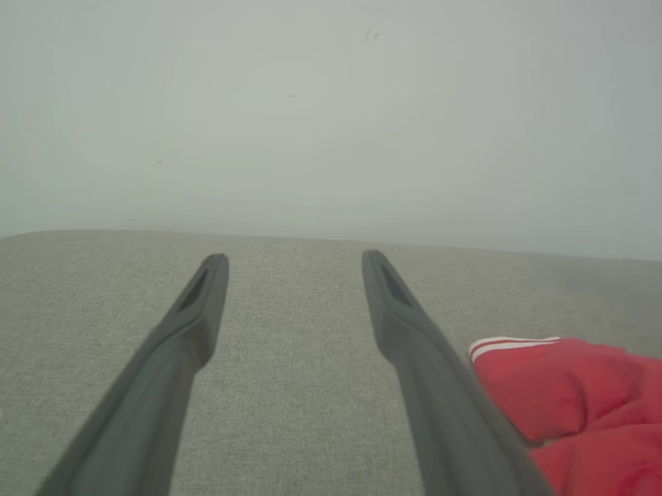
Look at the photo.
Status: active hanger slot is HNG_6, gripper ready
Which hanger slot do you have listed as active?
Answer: The active hanger slot is HNG_6.
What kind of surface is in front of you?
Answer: It is a flat grey surface that looks like woven fabric, with a pale wall behind it.
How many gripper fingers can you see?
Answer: Two fingers
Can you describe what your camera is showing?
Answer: My two dark gripper fingers reach over a grey, fabric-like surface in front of a plain pale wall, with a crumpled red cloth item with white trim at the lower right.
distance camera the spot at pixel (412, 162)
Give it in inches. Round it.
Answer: Around 23in.
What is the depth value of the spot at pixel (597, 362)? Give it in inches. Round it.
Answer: 8in, roughly.
